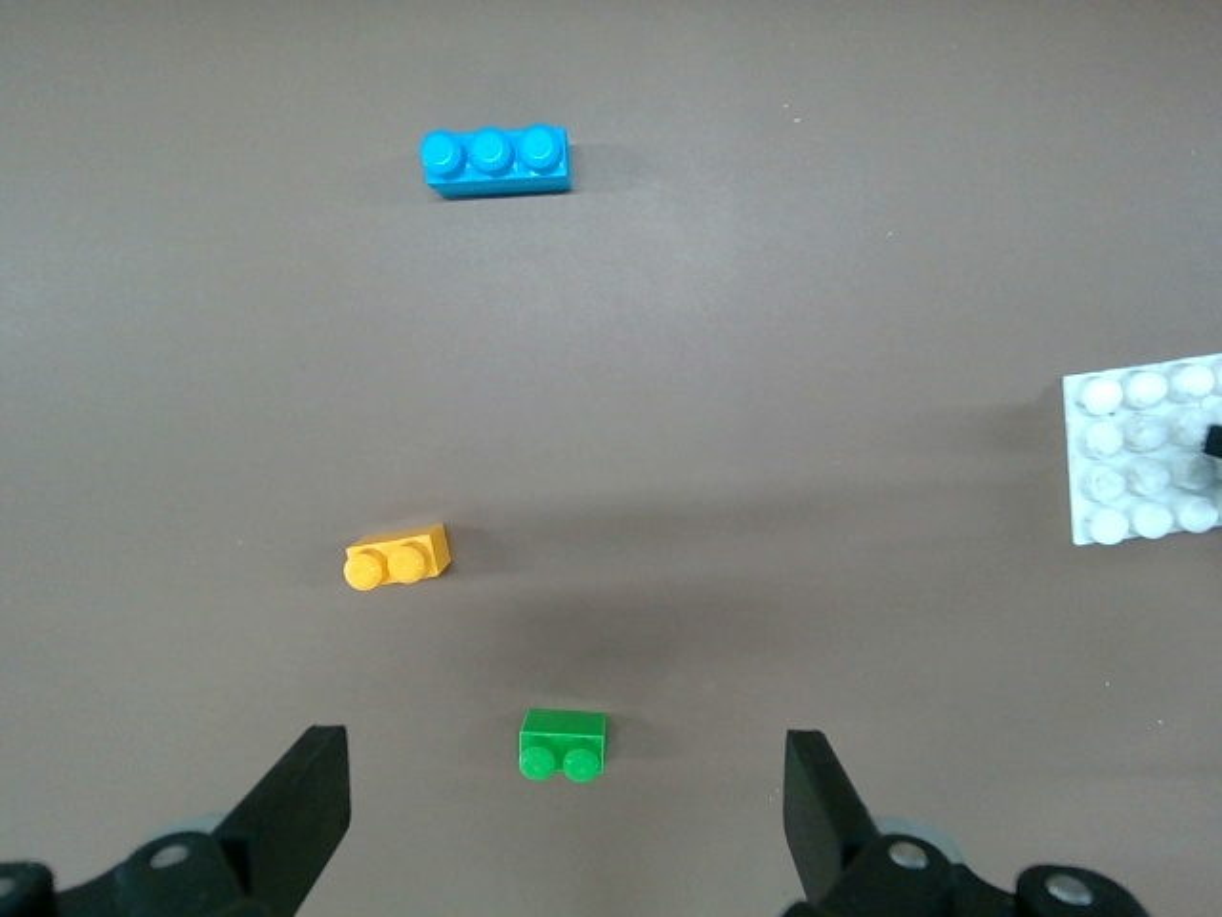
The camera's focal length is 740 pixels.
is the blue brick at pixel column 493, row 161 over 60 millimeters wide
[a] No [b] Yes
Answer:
[a] No
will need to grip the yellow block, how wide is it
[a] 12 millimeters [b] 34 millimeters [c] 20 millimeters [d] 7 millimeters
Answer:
[b] 34 millimeters
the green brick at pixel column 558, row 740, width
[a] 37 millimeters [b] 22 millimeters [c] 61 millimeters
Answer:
[c] 61 millimeters
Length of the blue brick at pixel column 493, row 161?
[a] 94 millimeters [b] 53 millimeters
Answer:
[a] 94 millimeters
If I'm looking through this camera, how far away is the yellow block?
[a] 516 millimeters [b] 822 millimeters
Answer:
[a] 516 millimeters
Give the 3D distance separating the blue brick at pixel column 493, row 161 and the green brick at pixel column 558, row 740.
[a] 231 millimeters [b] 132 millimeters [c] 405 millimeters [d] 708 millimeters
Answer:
[c] 405 millimeters
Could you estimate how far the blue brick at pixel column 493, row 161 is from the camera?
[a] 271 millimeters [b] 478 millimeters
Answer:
[b] 478 millimeters
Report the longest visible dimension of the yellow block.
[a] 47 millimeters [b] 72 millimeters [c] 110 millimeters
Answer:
[b] 72 millimeters
